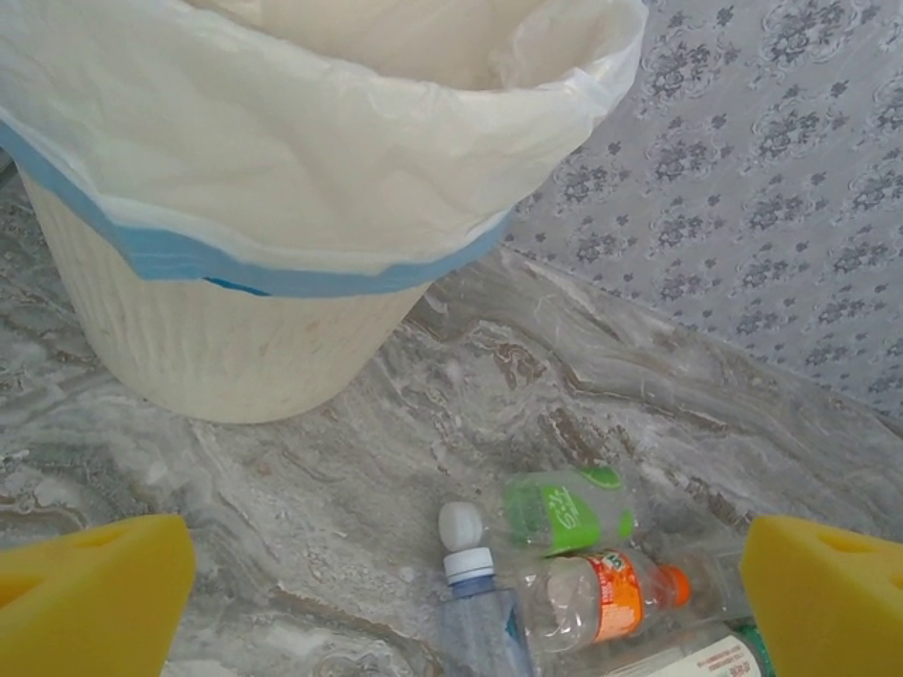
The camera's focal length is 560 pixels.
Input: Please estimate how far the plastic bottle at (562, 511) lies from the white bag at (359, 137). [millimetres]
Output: Best guess: 309mm.
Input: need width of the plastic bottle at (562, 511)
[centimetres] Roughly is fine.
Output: Roughly 6cm.
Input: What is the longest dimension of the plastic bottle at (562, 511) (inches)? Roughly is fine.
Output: 6in end to end.
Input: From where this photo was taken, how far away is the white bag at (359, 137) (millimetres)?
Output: Somewhere near 159mm.
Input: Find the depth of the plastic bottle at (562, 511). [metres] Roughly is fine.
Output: The plastic bottle at (562, 511) sits about 0.39m away.
